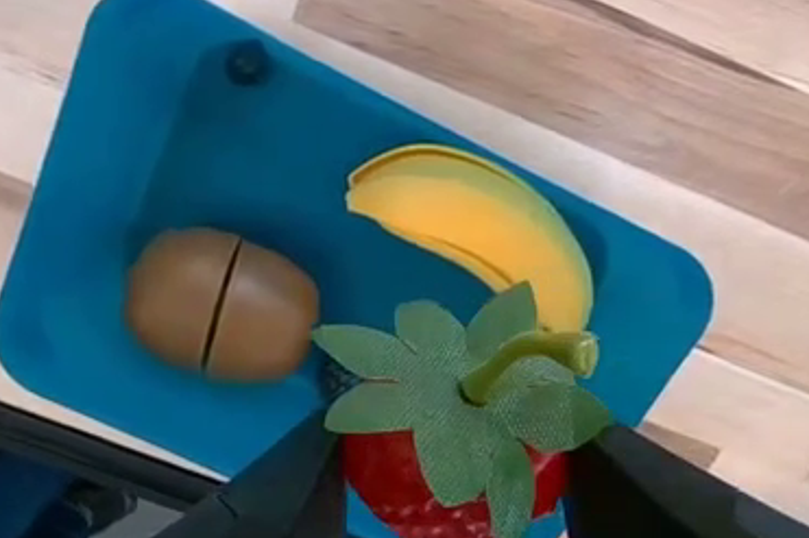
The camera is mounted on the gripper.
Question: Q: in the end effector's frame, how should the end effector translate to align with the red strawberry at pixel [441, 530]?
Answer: 0.4cm left / 0.4cm down

